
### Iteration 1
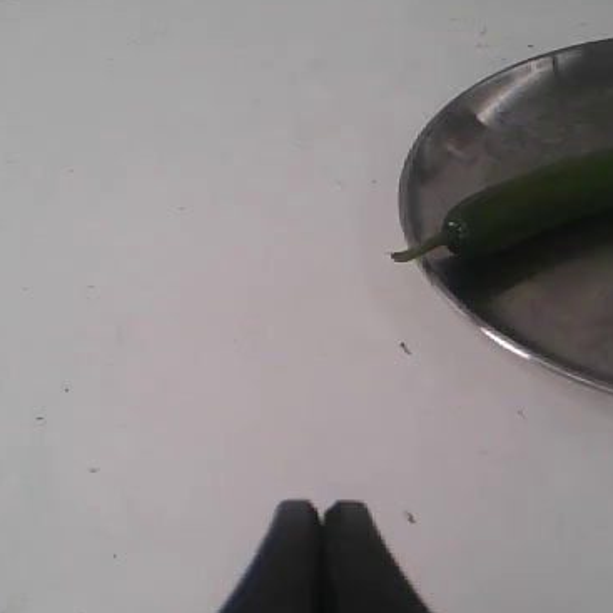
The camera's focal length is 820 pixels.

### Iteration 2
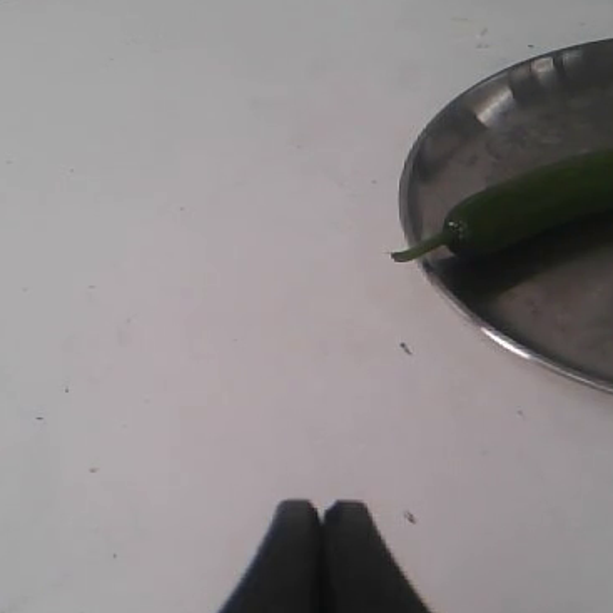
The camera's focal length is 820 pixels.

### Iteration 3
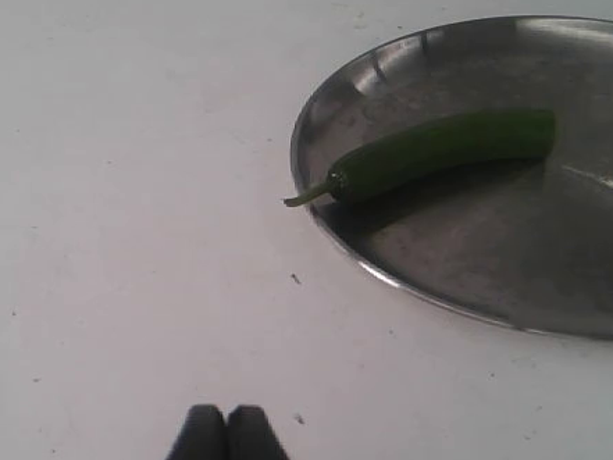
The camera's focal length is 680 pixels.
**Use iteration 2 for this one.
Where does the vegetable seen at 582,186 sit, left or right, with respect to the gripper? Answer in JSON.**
{"value": "right"}

